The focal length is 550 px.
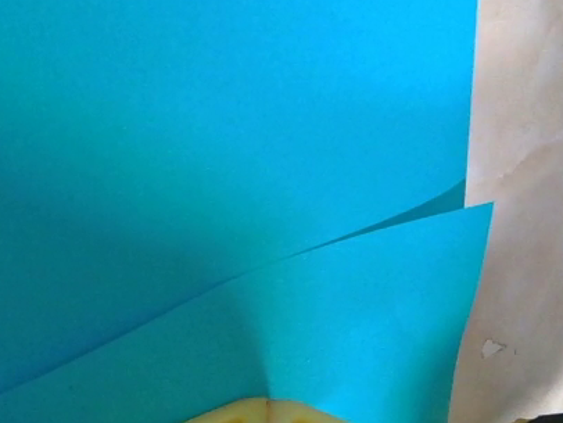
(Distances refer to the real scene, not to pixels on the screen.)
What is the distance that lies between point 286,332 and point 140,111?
0.04 m

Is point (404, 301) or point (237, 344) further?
point (404, 301)

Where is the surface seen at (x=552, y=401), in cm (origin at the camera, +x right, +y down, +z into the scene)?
(8.6, 6.1, 17.4)

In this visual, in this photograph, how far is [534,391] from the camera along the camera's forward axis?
6.44 inches

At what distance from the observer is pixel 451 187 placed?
0.366 ft

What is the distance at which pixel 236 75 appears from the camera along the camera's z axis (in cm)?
7.3

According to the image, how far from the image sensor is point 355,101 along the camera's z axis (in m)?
0.09

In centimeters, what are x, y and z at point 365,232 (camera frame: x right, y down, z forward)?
(1.5, 0.4, 9.7)

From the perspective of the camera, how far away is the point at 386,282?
104mm

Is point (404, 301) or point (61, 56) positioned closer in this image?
point (61, 56)

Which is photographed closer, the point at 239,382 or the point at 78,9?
the point at 78,9

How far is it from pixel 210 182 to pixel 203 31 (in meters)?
0.02

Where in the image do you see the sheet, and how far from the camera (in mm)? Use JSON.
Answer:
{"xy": [175, 99], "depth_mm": 68}

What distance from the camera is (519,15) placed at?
0.372 feet

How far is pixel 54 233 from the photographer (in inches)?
2.45

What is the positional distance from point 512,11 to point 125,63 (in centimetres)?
8.3

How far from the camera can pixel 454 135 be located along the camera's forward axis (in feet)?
0.35

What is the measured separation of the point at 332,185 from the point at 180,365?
3.7 cm
